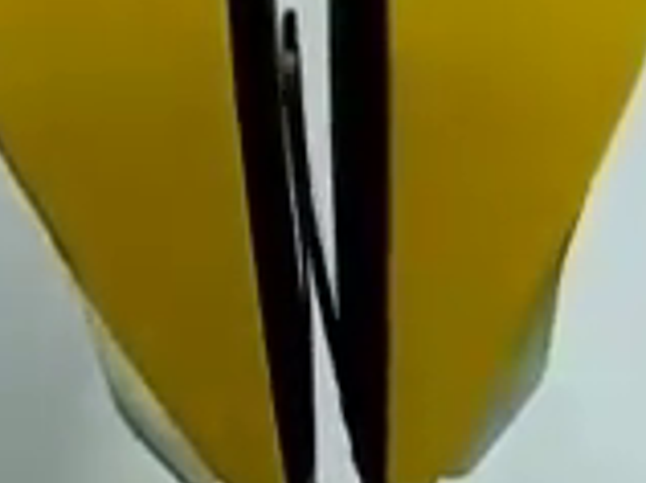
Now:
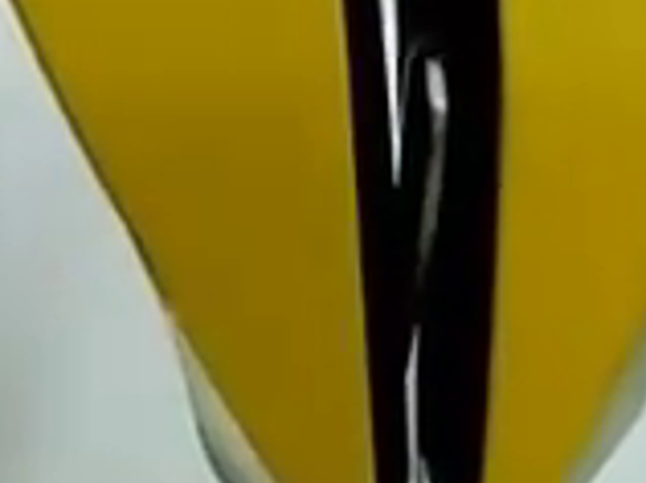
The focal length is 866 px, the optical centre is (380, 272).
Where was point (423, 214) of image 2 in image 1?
moved
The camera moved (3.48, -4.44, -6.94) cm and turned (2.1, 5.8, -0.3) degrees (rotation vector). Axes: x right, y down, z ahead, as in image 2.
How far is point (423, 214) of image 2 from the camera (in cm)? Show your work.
In image 1: it moved, so can't triangulate
Depth ≈ 6.0 cm
